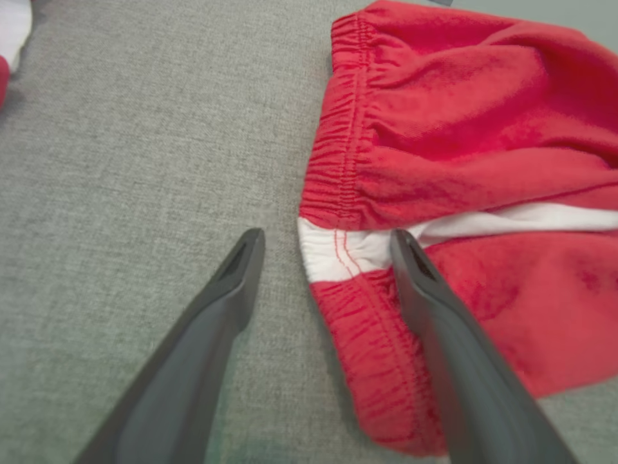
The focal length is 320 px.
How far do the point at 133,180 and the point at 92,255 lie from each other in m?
0.03

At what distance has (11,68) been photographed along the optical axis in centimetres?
11.9

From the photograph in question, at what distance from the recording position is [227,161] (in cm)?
12.1

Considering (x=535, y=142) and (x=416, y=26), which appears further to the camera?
(x=416, y=26)

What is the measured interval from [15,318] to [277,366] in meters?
0.07

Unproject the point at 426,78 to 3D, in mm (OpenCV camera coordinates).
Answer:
(45, -58, 116)

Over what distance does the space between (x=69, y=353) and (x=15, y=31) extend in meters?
0.14

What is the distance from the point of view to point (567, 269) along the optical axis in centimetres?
9.1

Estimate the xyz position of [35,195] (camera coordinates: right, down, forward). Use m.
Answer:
(-0.087, -0.012, 0.100)

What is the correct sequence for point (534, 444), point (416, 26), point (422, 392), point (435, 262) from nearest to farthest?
1. point (534, 444)
2. point (422, 392)
3. point (435, 262)
4. point (416, 26)

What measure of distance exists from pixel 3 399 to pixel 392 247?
4.37 inches

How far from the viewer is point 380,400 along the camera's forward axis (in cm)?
8.2

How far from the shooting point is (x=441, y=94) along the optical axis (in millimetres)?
114

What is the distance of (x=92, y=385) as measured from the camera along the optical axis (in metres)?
0.08

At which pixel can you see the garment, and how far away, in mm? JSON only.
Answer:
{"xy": [485, 160], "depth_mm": 107}

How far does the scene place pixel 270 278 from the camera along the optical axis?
0.10 meters

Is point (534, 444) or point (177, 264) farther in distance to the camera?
point (177, 264)

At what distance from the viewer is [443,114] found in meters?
0.11
